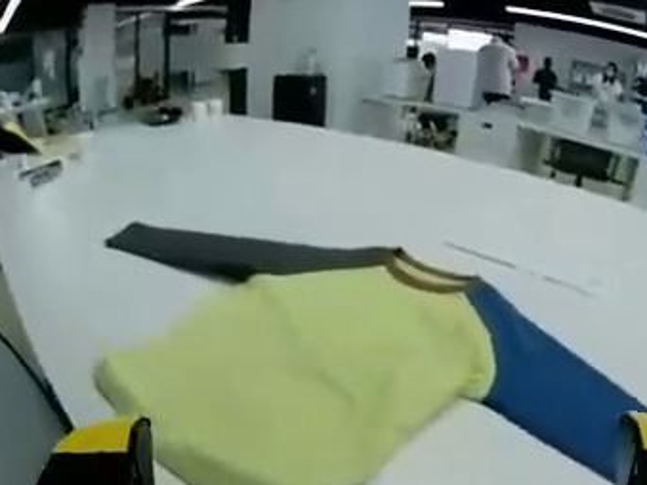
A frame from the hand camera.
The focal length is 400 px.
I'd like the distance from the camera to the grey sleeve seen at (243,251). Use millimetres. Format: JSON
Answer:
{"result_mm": 594}
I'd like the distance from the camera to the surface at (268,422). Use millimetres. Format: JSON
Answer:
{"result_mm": 315}
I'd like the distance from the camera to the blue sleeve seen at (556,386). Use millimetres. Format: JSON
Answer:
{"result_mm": 337}
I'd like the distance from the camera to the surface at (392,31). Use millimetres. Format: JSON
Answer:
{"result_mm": 3148}
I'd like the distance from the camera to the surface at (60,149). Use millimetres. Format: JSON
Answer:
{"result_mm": 1171}
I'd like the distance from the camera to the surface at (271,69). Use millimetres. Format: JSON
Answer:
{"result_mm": 3243}
